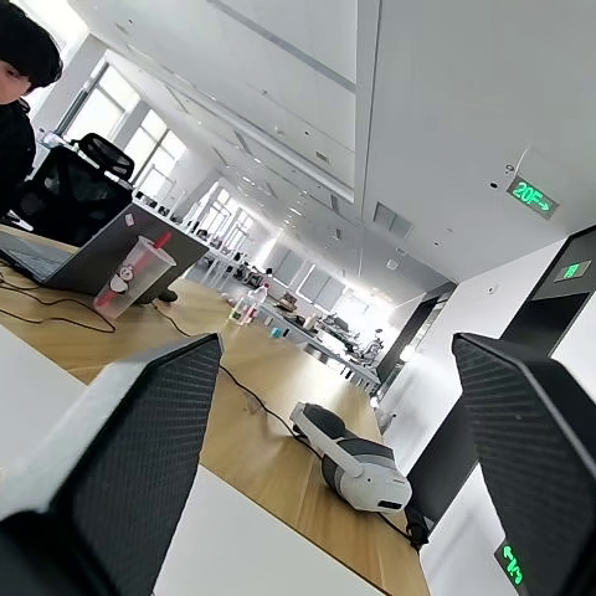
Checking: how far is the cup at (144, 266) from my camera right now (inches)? about 30.7 inches
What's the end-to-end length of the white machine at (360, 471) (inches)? about 8.4 inches
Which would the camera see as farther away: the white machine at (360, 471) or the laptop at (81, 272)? the laptop
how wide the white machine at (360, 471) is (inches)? about 3.8 inches
